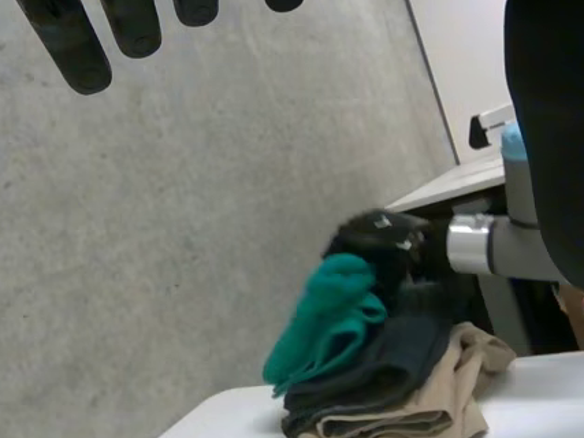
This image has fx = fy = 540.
<question>What's the distance from my viewpoint to point (x=261, y=28)?
A. 35.1 inches
B. 56.9 inches</question>
<answer>B. 56.9 inches</answer>
<question>Which is farther out, point (x=163, y=92) or the teal towel @ (x=330, y=329)?
A. the teal towel @ (x=330, y=329)
B. point (x=163, y=92)</question>
<answer>B. point (x=163, y=92)</answer>
<question>Quick check: how far is point (x=245, y=140) from the teal towel @ (x=330, y=329)?
A. 45.8 inches
B. 17.9 inches
C. 28.7 inches</question>
<answer>C. 28.7 inches</answer>
